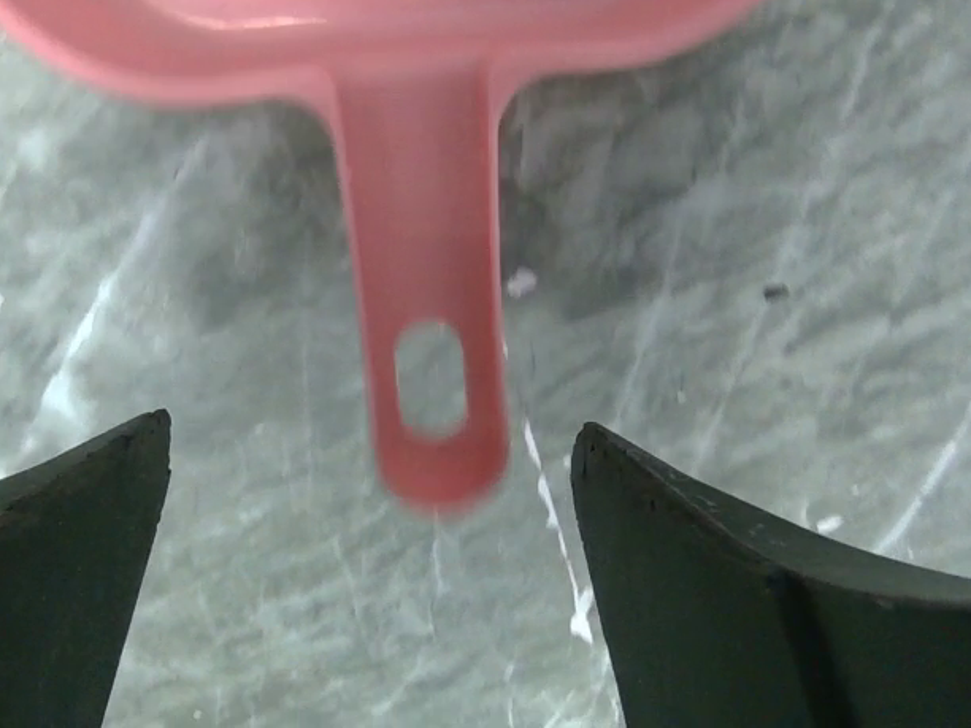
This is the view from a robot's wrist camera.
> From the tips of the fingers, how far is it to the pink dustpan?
8.2 centimetres
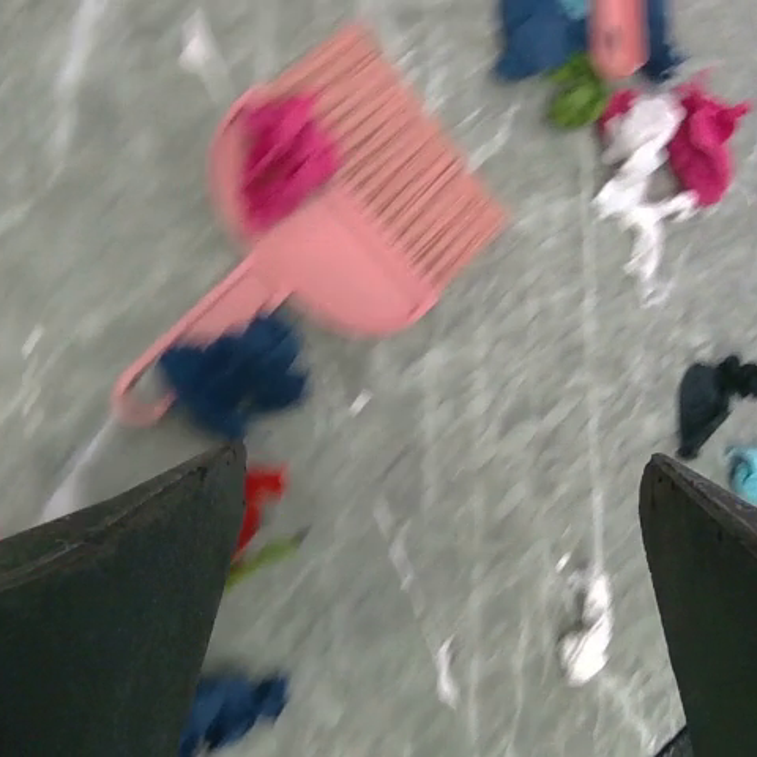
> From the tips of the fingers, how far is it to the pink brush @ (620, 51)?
30.6 centimetres
